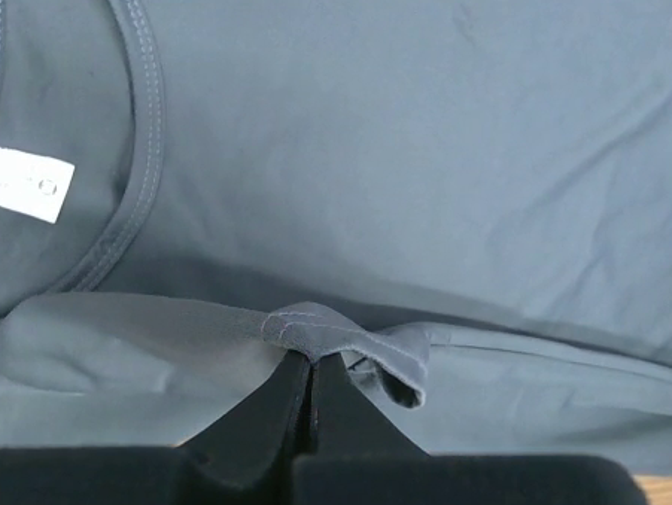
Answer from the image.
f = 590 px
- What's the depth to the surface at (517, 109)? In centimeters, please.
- About 31.0 cm from the camera.
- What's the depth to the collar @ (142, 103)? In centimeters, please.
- About 23.8 cm from the camera.
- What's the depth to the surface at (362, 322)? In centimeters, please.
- About 30.4 cm from the camera.
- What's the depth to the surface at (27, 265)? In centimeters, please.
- About 23.6 cm from the camera.
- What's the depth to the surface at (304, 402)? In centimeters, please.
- About 10.0 cm from the camera.
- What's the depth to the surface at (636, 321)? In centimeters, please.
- About 38.5 cm from the camera.
